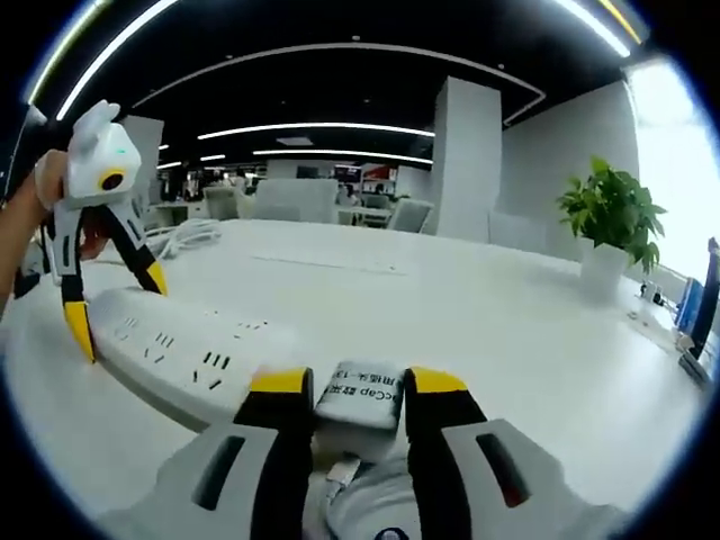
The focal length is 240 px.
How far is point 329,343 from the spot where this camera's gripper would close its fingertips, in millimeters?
70

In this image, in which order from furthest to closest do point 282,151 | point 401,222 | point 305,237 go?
1. point 282,151
2. point 401,222
3. point 305,237

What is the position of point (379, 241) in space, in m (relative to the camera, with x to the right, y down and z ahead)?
(0.060, -0.080, 0.690)

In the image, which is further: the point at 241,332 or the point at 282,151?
the point at 282,151

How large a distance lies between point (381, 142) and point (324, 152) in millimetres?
1199

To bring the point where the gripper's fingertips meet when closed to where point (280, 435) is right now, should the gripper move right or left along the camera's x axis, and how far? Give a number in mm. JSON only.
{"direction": "left", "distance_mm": 35}

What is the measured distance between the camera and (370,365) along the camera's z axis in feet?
0.37

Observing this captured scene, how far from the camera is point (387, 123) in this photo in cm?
379.5

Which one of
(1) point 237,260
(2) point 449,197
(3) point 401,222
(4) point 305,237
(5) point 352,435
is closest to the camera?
(5) point 352,435

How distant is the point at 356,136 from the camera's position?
435.3cm

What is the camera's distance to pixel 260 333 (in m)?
0.14

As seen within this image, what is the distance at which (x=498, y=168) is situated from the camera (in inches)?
76.62

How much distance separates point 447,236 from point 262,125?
4038 mm

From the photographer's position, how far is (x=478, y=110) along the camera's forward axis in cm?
182.3

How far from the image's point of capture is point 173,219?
2.51 meters

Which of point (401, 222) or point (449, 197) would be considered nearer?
point (401, 222)

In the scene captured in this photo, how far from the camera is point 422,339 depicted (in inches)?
8.05

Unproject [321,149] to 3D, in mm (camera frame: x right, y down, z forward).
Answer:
(-782, -2477, 4448)

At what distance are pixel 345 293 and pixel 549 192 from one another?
254.1 cm

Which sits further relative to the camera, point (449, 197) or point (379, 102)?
point (379, 102)

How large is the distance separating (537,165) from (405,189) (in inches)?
116.14

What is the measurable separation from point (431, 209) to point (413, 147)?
3.49 m

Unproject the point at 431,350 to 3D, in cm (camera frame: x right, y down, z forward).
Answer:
(6.2, 7.0, 18.8)

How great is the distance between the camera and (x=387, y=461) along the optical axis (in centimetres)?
8.8

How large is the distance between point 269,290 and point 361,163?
4.80 metres

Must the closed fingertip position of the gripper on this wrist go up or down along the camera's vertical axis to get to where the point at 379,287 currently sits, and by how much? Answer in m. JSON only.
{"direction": "up", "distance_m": 0.030}

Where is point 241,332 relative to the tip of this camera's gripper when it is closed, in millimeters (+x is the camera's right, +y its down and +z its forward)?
(-84, -16, 3)
